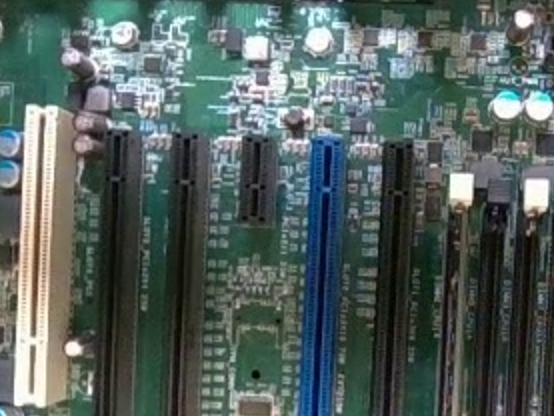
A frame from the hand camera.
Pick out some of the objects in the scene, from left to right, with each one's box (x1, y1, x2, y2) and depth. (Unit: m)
white expansion slot: [14, 106, 76, 406]; 0.221 m
black expansion slot: [238, 134, 278, 226]; 0.228 m

